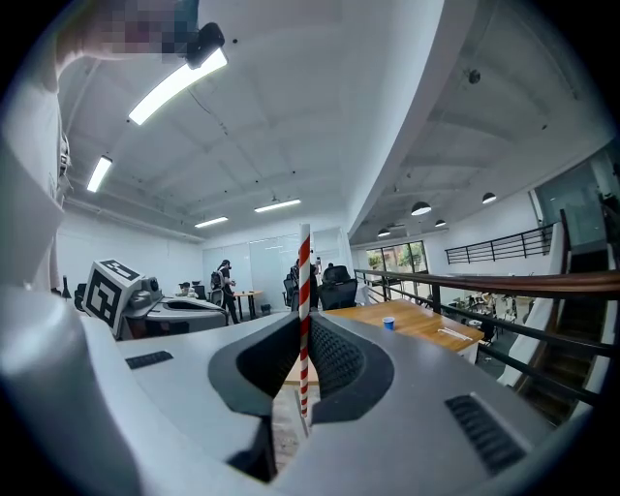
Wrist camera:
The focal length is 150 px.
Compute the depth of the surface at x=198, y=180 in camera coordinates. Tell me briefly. 304 cm or so.
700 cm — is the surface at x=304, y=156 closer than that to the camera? yes
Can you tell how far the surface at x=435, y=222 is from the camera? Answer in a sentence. That's 549 cm.
